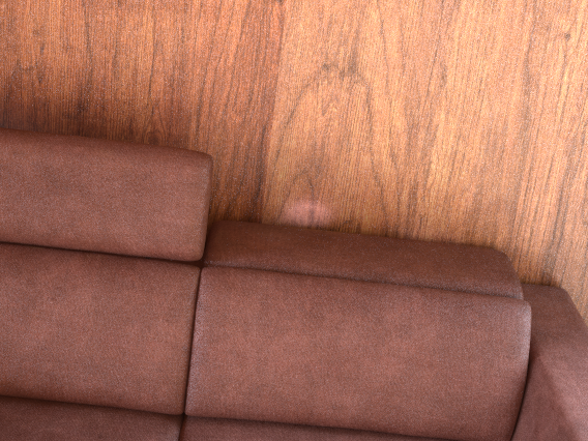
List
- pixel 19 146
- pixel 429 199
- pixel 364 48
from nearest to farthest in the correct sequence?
1. pixel 19 146
2. pixel 364 48
3. pixel 429 199

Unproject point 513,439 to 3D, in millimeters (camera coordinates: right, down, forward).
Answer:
(418, 415, 1754)

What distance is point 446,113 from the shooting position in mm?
1882

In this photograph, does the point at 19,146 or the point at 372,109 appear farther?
the point at 372,109

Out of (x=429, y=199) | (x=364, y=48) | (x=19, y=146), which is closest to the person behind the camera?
(x=19, y=146)

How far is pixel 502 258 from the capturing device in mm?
1932

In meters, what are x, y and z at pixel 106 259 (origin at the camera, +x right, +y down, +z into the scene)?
(-0.35, 0.07, 1.74)

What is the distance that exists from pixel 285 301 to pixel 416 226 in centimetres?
41

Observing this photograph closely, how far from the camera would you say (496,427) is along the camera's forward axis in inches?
68.5

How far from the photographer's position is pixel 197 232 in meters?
1.73

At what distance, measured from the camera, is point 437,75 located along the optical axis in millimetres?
1848

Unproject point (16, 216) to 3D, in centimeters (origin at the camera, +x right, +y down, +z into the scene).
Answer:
(-52, -1, 172)

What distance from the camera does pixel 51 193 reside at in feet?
5.61

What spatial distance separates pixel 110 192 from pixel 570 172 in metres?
0.96

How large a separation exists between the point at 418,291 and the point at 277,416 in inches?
14.0

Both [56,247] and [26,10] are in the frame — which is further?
[56,247]

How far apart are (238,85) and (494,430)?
0.84m

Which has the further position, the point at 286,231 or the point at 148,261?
the point at 286,231

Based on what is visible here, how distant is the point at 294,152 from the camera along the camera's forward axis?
6.31 feet

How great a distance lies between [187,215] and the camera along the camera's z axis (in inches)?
67.8

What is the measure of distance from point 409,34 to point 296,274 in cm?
53

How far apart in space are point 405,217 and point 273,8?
533mm

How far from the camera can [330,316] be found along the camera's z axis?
5.68 feet
